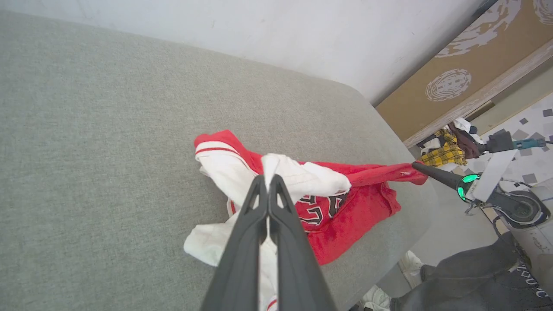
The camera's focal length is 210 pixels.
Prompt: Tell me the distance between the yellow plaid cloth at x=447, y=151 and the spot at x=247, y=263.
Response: The distance is about 1744 millimetres.

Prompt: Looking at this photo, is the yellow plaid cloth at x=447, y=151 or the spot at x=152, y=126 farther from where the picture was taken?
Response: The more distant is the yellow plaid cloth at x=447, y=151.

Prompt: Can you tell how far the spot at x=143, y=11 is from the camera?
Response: The camera is 442 millimetres from the spot at x=143, y=11.

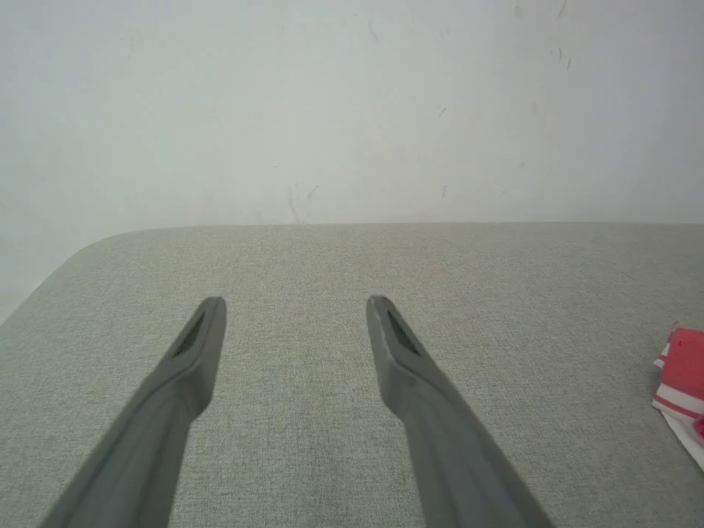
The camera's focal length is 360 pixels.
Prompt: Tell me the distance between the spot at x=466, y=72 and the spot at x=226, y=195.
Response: The distance is about 429 millimetres.

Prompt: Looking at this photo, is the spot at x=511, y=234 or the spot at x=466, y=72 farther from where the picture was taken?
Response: The more distant is the spot at x=466, y=72.

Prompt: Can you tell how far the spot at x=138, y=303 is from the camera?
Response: The camera is 317 millimetres from the spot at x=138, y=303.

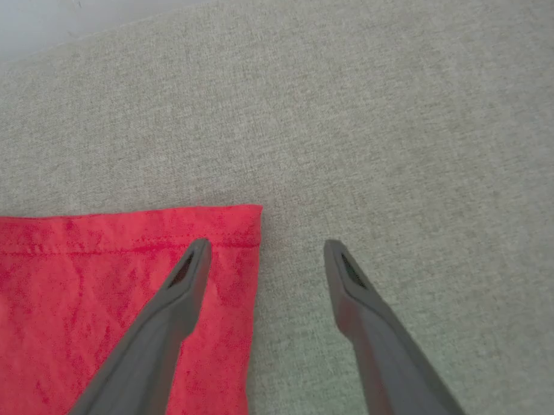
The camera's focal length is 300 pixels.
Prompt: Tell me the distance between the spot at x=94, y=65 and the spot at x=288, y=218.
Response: The distance is about 149 millimetres.

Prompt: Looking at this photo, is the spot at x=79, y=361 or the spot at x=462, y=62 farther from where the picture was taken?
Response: The more distant is the spot at x=462, y=62.

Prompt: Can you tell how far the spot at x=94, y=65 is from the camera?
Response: The camera is 171 millimetres from the spot at x=94, y=65.

